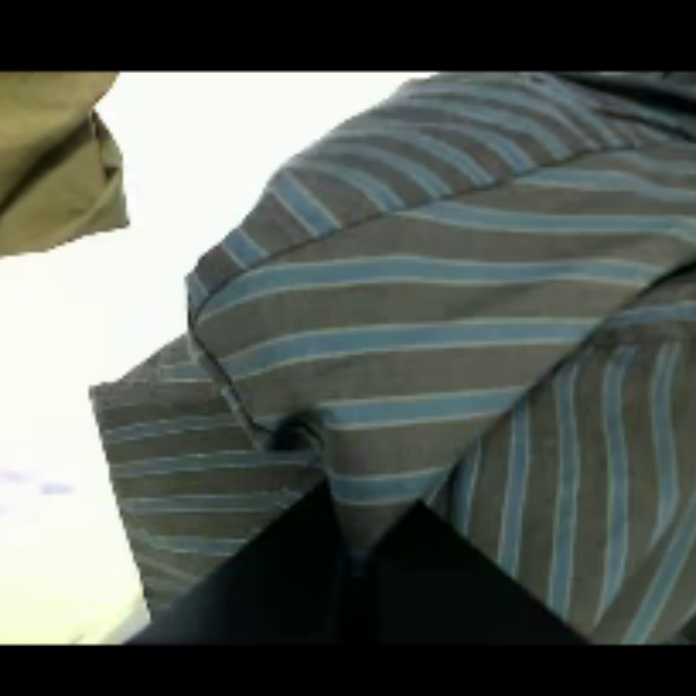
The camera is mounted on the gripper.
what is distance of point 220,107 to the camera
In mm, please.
Roughly 321 mm.
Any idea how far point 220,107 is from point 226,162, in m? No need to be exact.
I get 0.02 m.
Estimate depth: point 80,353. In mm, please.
331 mm.
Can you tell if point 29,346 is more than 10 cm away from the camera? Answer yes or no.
Yes.
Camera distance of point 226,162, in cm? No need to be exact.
I'd say 32 cm.
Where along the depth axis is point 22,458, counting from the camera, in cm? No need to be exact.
Somewhere near 33 cm.
